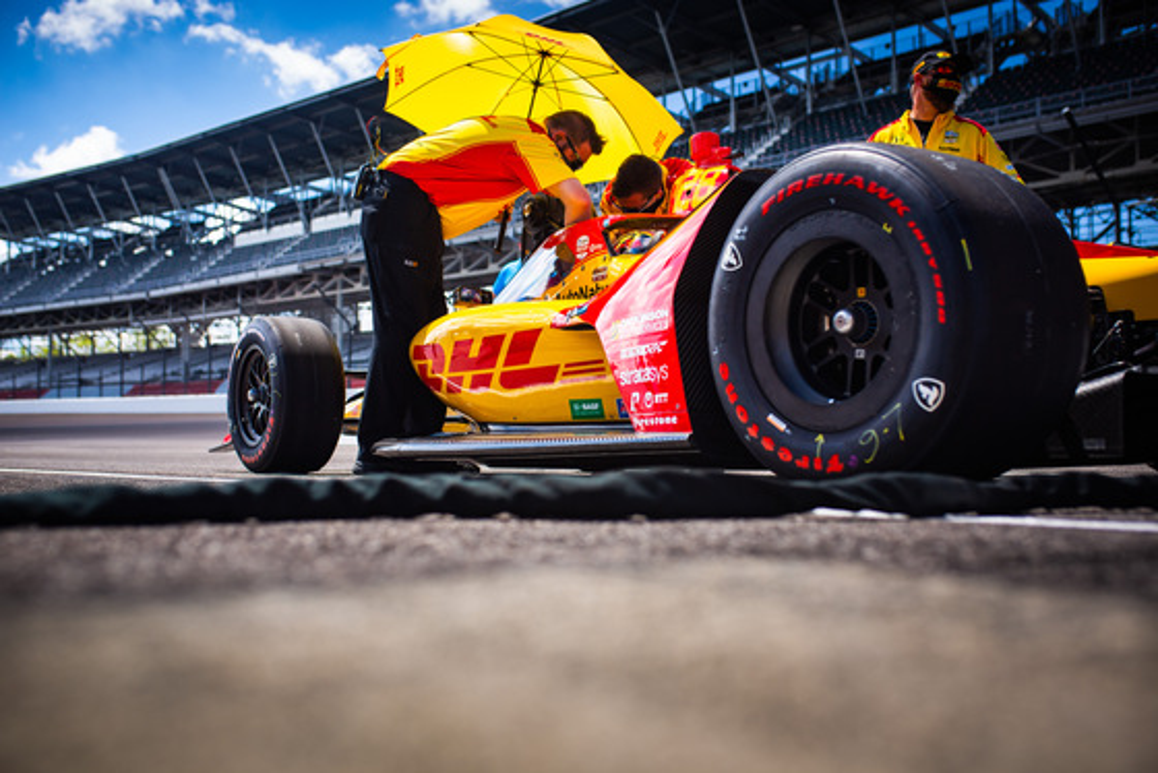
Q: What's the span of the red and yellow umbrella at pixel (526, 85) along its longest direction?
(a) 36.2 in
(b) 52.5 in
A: (b)
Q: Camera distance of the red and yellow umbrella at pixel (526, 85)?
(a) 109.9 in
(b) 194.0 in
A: (b)
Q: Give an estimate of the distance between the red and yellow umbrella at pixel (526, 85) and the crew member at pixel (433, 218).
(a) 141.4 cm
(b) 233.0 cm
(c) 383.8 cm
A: (a)
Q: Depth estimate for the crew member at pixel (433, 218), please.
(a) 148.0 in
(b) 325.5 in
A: (a)
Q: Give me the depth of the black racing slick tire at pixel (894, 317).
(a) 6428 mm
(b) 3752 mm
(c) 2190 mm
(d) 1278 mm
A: (c)
